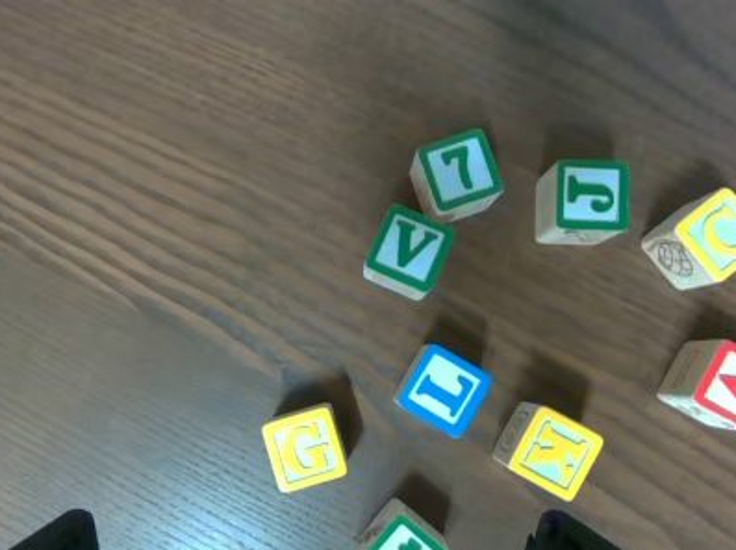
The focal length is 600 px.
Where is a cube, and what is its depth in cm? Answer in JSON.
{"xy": [455, 167], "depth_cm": 25.6}
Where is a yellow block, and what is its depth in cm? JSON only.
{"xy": [301, 437], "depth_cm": 25.4}
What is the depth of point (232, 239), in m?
0.29
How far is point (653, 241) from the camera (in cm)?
26.7
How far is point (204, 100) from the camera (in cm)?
29.6
